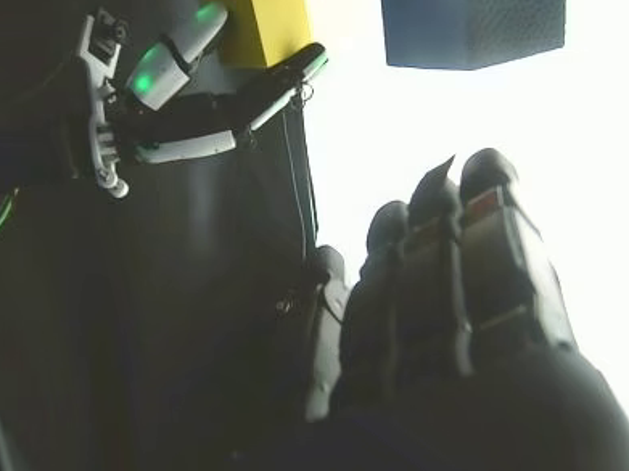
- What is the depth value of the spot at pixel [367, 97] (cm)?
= 48.6
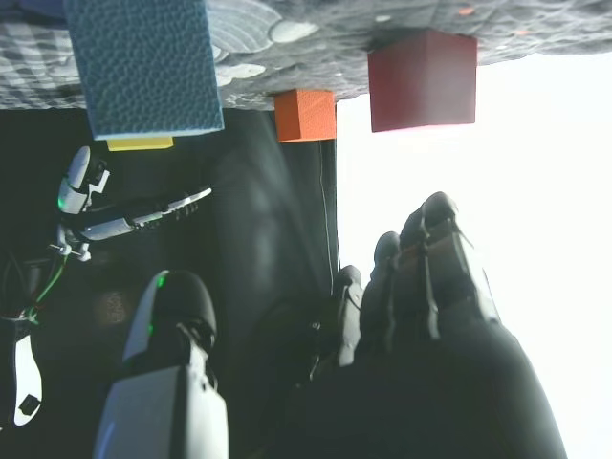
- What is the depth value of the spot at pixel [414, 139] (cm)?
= 42.8
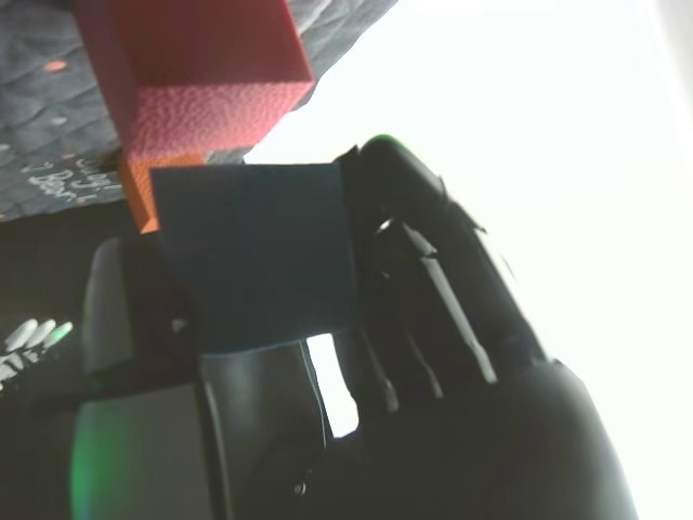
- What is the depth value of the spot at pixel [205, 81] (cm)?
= 8.6
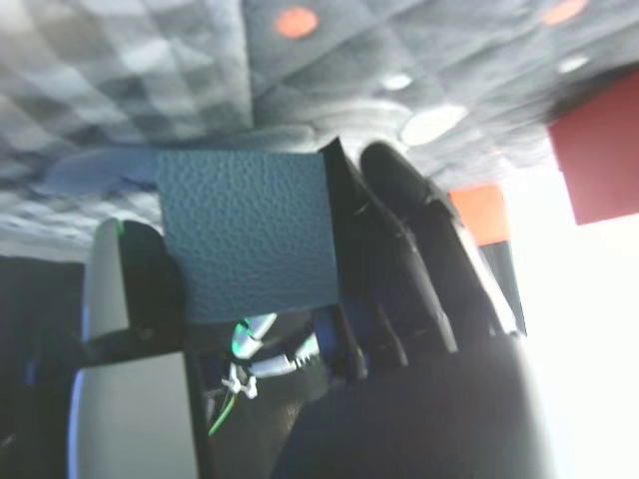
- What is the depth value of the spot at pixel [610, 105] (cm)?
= 13.4
